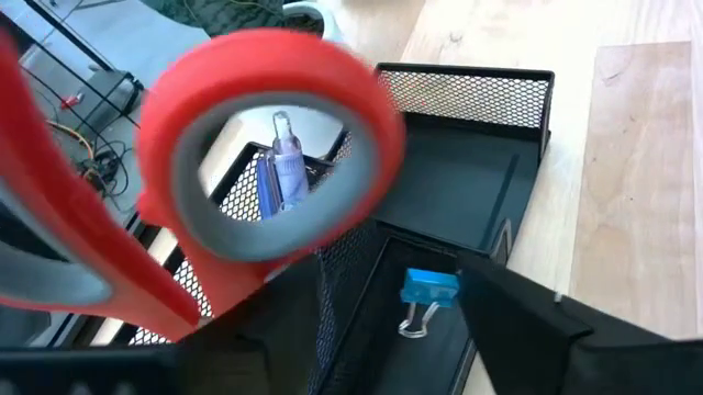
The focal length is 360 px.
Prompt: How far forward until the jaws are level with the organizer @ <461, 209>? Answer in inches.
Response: 4.0

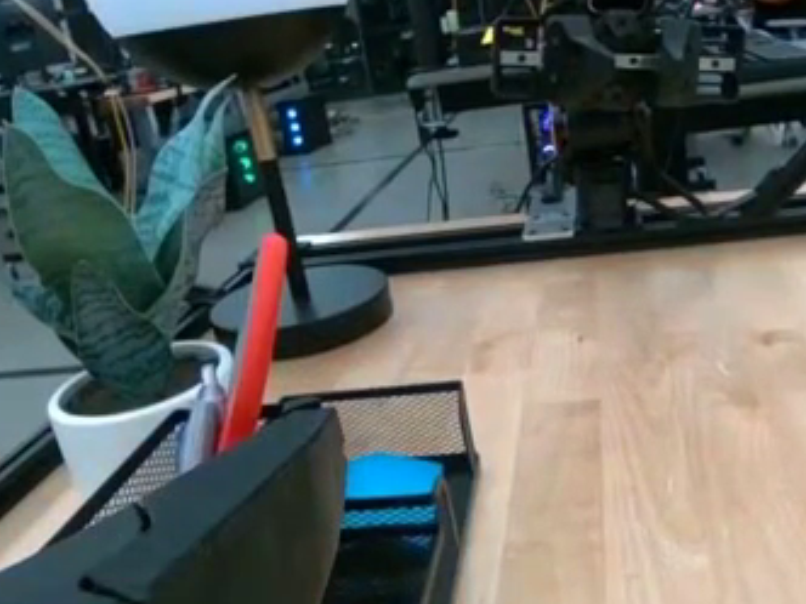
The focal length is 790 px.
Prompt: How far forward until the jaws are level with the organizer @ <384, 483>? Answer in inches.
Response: 9.3

